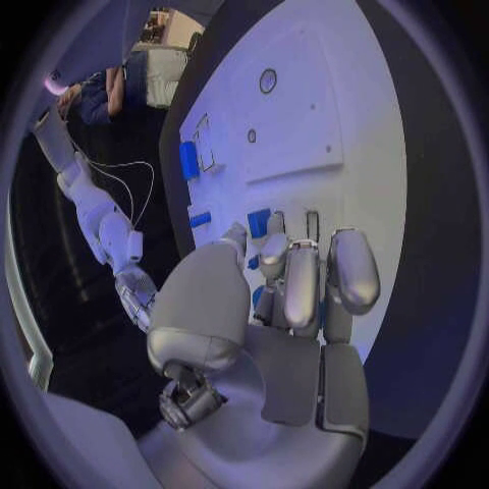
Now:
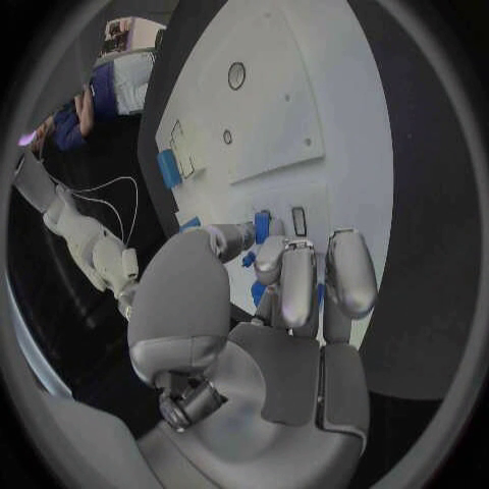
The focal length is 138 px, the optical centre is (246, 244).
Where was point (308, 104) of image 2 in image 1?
[331, 114]
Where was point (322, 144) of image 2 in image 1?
[341, 151]
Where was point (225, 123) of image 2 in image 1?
[251, 123]
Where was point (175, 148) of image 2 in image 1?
[198, 141]
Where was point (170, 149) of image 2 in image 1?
[193, 141]
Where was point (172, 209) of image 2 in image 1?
[185, 200]
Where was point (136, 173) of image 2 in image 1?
[154, 161]
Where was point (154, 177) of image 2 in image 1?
[171, 169]
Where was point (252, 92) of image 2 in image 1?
[280, 97]
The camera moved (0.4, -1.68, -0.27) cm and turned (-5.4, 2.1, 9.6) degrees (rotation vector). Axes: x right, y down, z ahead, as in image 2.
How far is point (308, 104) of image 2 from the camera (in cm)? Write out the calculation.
In image 1: (331, 114)
Lens distortion: too large to triangulate
Estimated depth ~ 7.2 cm
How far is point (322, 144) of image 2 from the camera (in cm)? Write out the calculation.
In image 1: (341, 151)
Lens distortion: too large to triangulate
Estimated depth ~ 8.0 cm
